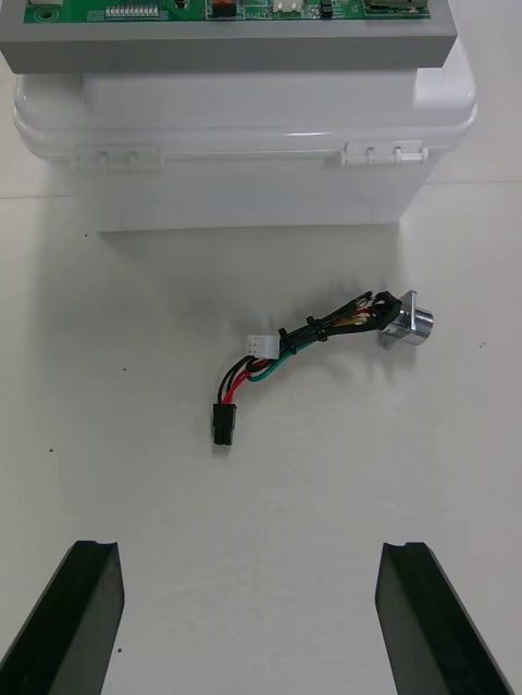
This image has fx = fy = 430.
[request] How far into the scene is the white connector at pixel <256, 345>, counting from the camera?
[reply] Depth: 26.0 centimetres.
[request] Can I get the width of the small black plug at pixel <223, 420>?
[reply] Close to 1.3 centimetres.
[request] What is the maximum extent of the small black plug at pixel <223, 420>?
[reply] My estimate is 2.5 centimetres.
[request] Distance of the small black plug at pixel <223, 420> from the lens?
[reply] Looks like 27.2 centimetres.
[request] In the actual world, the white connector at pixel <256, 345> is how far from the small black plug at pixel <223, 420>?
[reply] roughly 5.3 centimetres
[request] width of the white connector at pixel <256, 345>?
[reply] Looks like 1.3 centimetres.
